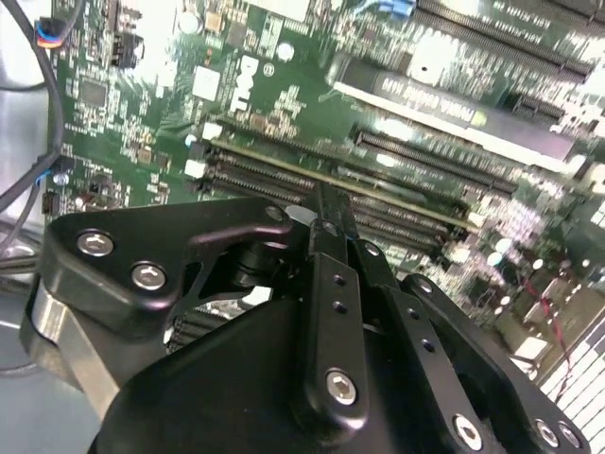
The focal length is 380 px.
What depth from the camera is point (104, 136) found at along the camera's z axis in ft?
0.65

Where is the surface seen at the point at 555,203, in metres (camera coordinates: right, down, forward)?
(0.144, -0.012, 0.210)

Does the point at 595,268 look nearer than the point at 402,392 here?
No

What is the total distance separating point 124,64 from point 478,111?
0.16 meters

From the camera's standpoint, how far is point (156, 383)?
57 millimetres

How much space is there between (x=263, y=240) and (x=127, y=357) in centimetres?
4.8

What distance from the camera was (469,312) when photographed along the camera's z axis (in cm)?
24.5

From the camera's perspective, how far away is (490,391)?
91 millimetres

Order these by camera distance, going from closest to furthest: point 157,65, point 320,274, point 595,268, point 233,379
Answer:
point 233,379 < point 320,274 < point 157,65 < point 595,268

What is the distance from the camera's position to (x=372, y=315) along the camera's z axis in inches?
4.01

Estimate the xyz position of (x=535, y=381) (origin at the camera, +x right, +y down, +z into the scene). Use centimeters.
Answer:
(14.3, 9.6, 22.6)

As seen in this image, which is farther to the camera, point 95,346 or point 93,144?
point 93,144

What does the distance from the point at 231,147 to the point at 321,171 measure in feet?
0.16

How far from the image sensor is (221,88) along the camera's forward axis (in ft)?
0.61

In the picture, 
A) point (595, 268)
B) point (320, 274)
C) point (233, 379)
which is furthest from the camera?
point (595, 268)

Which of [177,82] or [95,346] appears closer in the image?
[95,346]

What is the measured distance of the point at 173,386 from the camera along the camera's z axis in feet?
0.19

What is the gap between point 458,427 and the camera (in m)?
0.07

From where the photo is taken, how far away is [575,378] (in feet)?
0.66

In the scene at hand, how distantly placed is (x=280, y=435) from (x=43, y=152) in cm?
22.7

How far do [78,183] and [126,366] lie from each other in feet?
0.59

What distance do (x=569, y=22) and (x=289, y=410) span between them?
20.7cm

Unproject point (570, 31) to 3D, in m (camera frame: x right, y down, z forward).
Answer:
(0.125, -0.090, 0.172)
